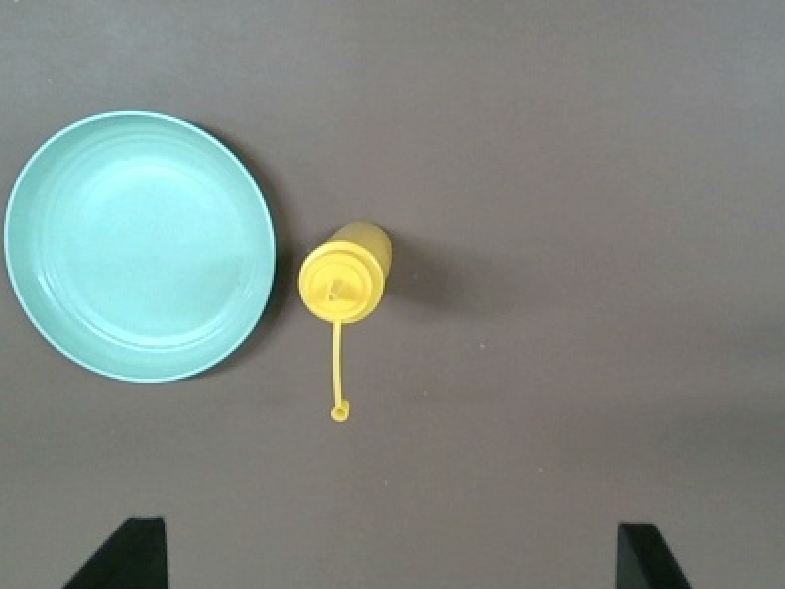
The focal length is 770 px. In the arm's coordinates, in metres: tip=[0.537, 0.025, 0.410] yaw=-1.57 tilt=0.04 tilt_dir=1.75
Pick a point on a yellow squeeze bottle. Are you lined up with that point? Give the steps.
Yellow squeeze bottle: at (345, 270)
Where the gripper would land: (450, 271)
Offset right in the image ≈ -0.053 m
Offset up in the image ≈ 0.022 m
Image right, in the arm's axes = (cos(yaw), sin(yaw)) = (cos(-1.57), sin(-1.57)) = (0.001, -1.000)
Image up, in the arm's axes = (-sin(yaw), cos(yaw)) = (1.000, 0.001)
Move = offset right * image right + offset up * image up = -0.053 * (0.001, -1.000) + 0.022 * (1.000, 0.001) = (0.022, 0.053) m
Target = tip + move = (0.537, 0.025) + (0.022, 0.053) = (0.559, 0.078) m
Length of the move = sqrt(0.022^2 + 0.053^2) = 0.057 m
Lined up (within 0.02 m)? 0.057 >= 0.02, so no
